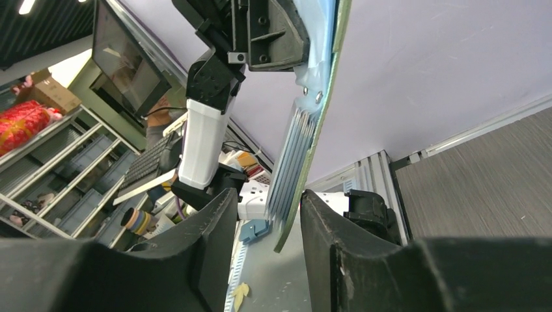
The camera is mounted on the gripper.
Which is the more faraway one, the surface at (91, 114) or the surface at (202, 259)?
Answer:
The surface at (91, 114).
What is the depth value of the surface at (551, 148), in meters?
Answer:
0.482 meters.
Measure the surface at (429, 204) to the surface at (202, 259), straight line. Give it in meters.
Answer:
0.591 meters.
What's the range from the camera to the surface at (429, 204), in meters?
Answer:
0.558 meters.
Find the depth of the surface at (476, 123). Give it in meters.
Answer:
0.679 meters.
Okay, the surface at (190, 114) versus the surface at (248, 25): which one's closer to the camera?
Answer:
The surface at (248, 25).
